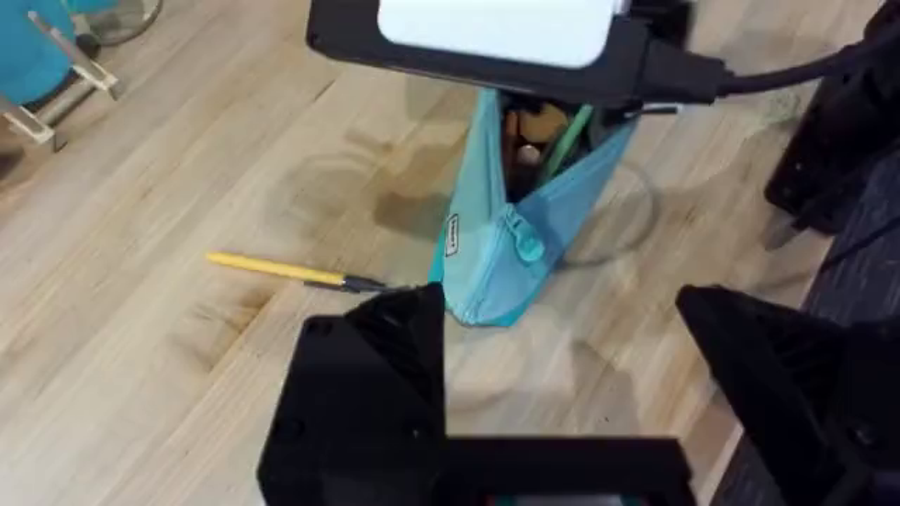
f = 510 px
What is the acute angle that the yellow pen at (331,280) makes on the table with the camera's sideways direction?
10°
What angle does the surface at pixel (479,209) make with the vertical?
24°
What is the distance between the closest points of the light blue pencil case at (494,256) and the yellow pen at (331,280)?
3.5 cm
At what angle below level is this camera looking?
71°
